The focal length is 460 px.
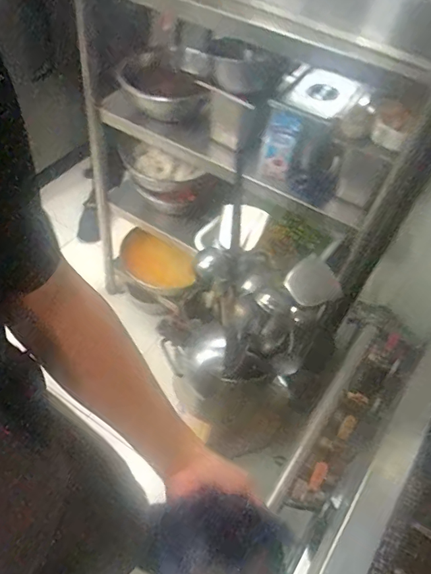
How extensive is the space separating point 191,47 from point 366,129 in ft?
1.88

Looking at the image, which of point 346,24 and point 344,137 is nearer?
point 346,24

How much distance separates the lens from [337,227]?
3.551 ft

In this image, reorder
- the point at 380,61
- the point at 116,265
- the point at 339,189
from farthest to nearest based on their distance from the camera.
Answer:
the point at 116,265 > the point at 339,189 > the point at 380,61

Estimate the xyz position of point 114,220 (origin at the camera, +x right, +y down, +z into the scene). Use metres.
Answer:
(-0.337, -0.218, 1.511)

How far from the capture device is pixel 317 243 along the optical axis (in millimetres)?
1377

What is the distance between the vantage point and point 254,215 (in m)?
1.00

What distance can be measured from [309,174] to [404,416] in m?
0.58

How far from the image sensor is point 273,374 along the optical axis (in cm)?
95.6

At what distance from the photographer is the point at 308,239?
1.39 meters

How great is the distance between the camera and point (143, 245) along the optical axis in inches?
74.91

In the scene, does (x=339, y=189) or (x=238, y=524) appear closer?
(x=238, y=524)

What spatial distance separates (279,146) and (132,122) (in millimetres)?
420

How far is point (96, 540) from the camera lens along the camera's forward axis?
0.49m

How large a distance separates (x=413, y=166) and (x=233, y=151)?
412 mm

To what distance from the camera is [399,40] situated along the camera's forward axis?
850 millimetres

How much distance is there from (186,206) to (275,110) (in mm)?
453

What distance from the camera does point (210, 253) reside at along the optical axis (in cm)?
104.3

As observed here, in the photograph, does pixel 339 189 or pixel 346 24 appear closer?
pixel 346 24

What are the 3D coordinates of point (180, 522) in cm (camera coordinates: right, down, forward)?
(-4.1, 27.2, 52.1)

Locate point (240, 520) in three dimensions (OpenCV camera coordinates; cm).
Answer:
(2.7, 26.6, 51.9)

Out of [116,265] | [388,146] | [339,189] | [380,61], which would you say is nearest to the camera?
[380,61]

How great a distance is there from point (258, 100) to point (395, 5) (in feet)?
1.07
